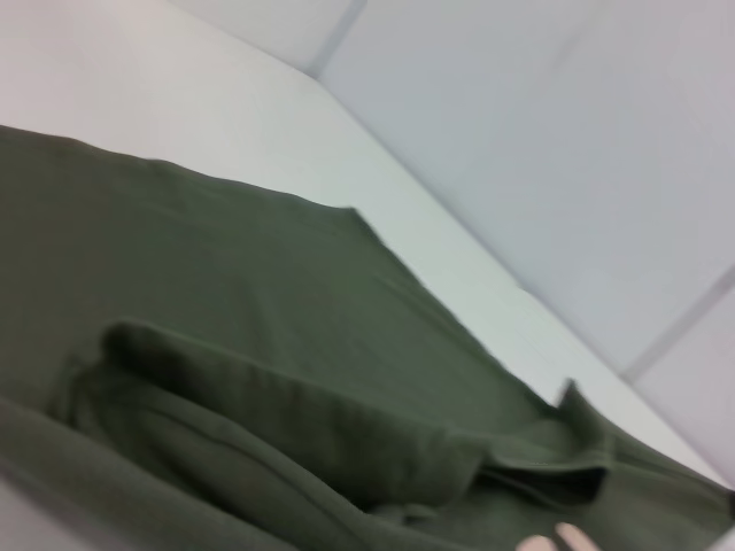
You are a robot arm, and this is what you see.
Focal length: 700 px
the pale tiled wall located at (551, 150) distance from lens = 98.4 cm
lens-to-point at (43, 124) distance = 46.8 cm
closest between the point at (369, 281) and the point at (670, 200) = The point at (369, 281)
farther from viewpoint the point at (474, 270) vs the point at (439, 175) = The point at (439, 175)
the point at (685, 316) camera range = 85.0 cm
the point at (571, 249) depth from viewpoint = 95.0 cm
